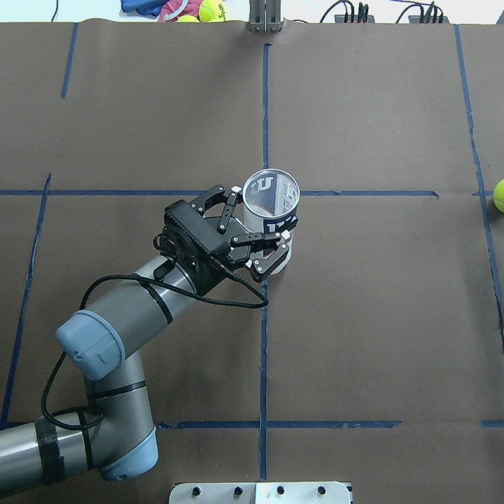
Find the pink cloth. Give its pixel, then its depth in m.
(169, 8), 1.167 m
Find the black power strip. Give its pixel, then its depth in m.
(341, 12), 1.149 m
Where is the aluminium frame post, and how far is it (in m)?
(264, 15), 0.992 m
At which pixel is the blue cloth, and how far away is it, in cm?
(152, 8), 117.3 cm
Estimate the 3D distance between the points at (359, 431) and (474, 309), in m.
0.282
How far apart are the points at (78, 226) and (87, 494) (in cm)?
43.4
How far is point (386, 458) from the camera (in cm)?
73.9
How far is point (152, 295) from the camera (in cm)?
55.7
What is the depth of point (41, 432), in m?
0.573
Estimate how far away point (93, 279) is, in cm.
83.1
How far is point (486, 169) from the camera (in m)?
0.921
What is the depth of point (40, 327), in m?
0.802
